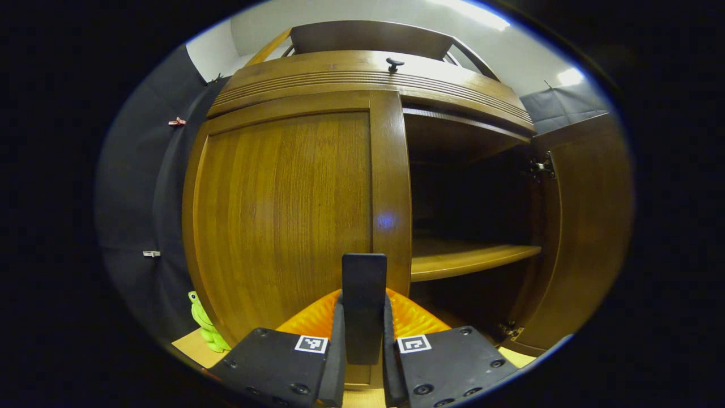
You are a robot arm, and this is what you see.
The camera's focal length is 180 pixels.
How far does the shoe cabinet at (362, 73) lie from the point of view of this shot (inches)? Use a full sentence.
From the viewpoint of this photo, the shoe cabinet at (362, 73) is 7.3 inches away.
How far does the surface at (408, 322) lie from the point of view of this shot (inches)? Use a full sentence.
From the viewpoint of this photo, the surface at (408, 322) is 3.2 inches away.
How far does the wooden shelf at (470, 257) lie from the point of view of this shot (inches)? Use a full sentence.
From the viewpoint of this photo, the wooden shelf at (470, 257) is 8.4 inches away.
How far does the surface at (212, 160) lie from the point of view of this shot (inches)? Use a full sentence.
From the viewpoint of this photo, the surface at (212, 160) is 6.4 inches away.
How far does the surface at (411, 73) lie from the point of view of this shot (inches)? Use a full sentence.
From the viewpoint of this photo, the surface at (411, 73) is 7.4 inches away.
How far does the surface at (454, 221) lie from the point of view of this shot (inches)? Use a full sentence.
From the viewpoint of this photo, the surface at (454, 221) is 20.1 inches away.
